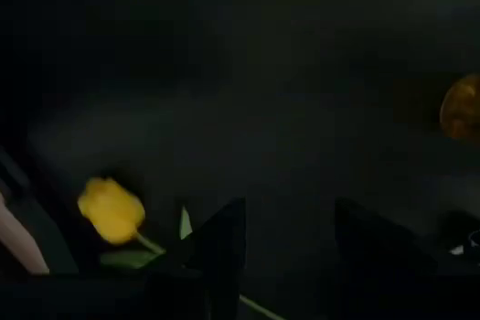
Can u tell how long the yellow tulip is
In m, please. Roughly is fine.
0.05
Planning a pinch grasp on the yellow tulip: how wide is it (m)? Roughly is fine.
0.04
